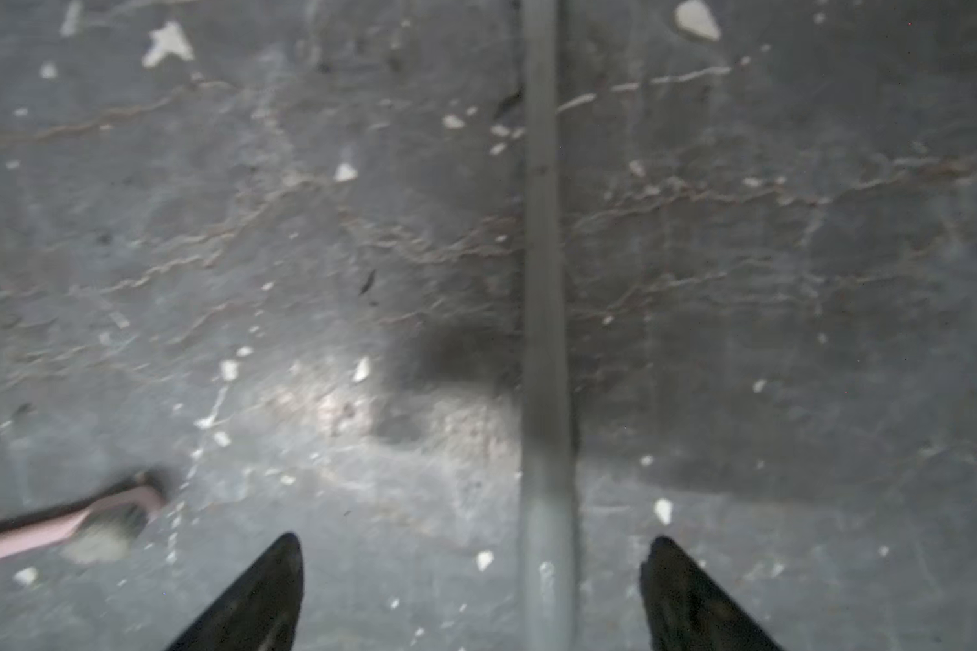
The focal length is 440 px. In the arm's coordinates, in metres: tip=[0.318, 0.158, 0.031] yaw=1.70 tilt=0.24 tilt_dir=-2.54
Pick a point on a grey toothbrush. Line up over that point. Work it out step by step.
Grey toothbrush: at (544, 479)
Going straight down, the gripper lands at: (492, 488)
Error right in the image ≈ 0.014 m
Error up in the image ≈ 0.004 m
Image right, in the arm's axes = (cos(yaw), sin(yaw)) = (cos(1.70), sin(1.70)) = (-0.129, 0.992)
Image up, in the arm's axes = (-sin(yaw), cos(yaw)) = (-0.992, -0.129)
Move = error right · image right + error up · image up = 0.014 · (-0.129, 0.992) + 0.004 · (-0.992, -0.129) = (-0.006, 0.013) m
Goal = tip + move = (0.318, 0.158) + (-0.006, 0.013) = (0.312, 0.171) m
Length of the move = √((-0.006)² + 0.013²) = 0.014 m
Lined up before moving (within 0.02 m)? 0.014 < 0.02, so yes
